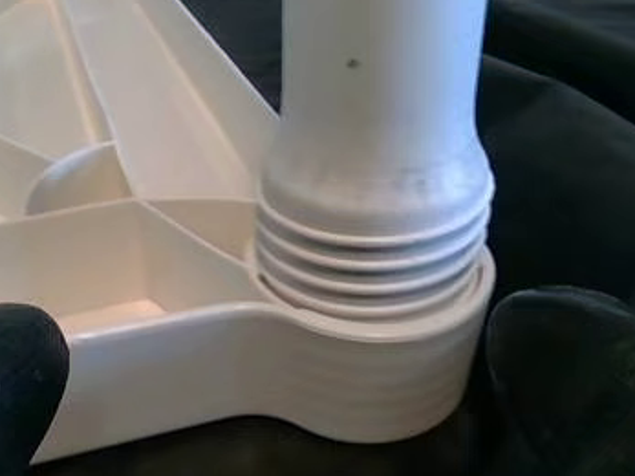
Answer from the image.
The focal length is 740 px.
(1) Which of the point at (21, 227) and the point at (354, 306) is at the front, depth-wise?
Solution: The point at (354, 306), it seems.
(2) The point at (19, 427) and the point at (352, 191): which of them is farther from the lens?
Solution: My answer is the point at (352, 191).
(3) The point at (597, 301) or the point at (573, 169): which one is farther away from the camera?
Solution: The point at (573, 169), by depth.
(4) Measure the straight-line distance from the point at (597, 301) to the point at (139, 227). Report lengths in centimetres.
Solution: That's roughly 10.0 cm.
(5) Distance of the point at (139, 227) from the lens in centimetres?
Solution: It's 16.0 cm away.
